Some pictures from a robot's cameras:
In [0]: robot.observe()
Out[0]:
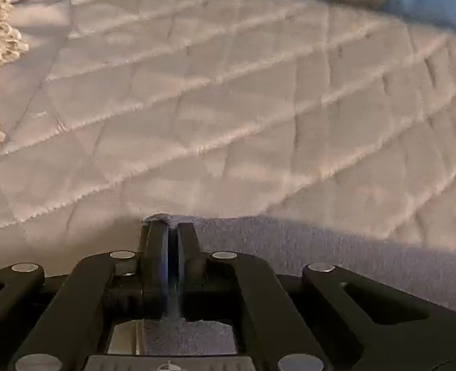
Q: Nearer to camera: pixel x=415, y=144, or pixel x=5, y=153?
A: Pixel x=5, y=153.
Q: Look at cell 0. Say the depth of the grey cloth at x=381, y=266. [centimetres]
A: 18.0 cm.
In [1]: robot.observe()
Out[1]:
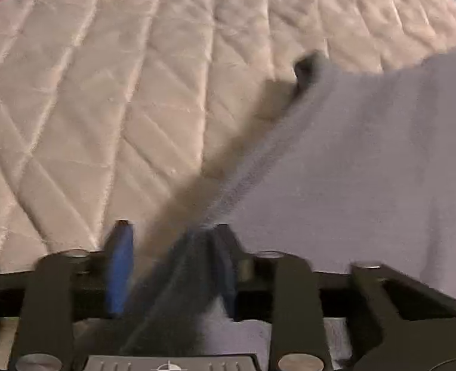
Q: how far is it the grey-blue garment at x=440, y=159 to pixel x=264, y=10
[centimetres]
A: 17.6 cm.
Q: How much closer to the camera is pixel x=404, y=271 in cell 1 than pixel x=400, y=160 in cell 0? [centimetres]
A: 3.1 cm.
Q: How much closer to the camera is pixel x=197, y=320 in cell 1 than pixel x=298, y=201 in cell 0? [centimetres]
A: 6.0 cm.
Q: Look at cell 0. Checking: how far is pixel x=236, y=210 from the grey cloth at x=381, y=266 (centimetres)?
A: 6.9 cm.
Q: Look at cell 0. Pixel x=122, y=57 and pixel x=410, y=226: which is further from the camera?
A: Pixel x=122, y=57.
